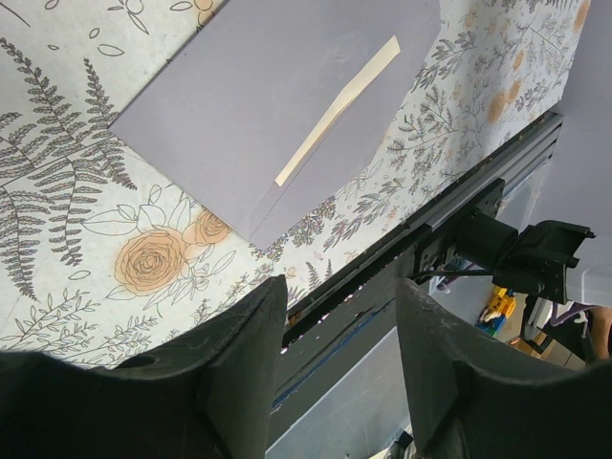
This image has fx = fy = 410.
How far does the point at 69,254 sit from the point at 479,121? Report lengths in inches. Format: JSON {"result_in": 16.1}
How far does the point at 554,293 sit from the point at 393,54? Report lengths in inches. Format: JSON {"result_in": 12.3}
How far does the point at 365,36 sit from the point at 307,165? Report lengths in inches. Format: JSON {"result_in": 3.7}
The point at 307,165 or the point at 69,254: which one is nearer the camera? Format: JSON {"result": "point at 69,254"}
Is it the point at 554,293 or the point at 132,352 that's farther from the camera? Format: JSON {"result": "point at 554,293"}
